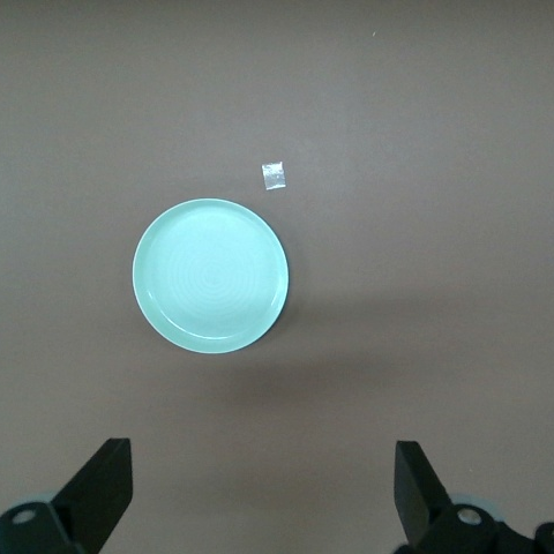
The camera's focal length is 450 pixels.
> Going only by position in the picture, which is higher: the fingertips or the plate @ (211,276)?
The plate @ (211,276) is higher in the picture.
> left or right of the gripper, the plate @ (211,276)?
I'd say left.
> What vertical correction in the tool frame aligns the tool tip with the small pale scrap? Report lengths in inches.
I'd say 6.2in up.
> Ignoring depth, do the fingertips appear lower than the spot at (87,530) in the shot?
No.
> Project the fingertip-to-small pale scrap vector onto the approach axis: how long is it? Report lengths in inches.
I'd say 14.8in.
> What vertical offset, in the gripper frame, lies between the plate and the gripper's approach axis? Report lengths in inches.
Just 1.4in up.
